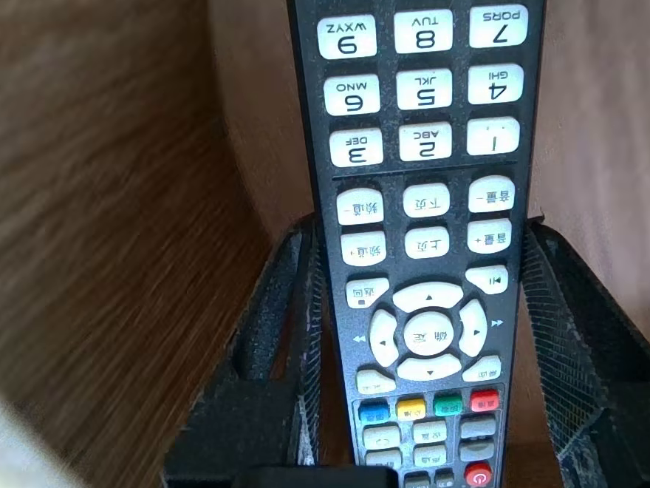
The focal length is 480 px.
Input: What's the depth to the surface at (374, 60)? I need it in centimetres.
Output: 9.0 centimetres
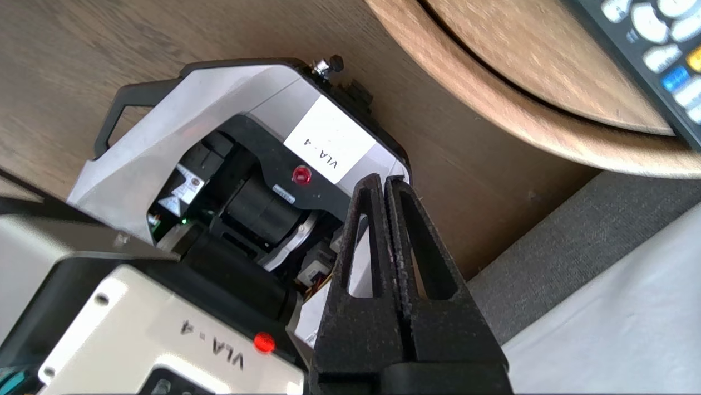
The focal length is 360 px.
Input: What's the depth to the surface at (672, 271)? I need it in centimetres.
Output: 46.8 centimetres
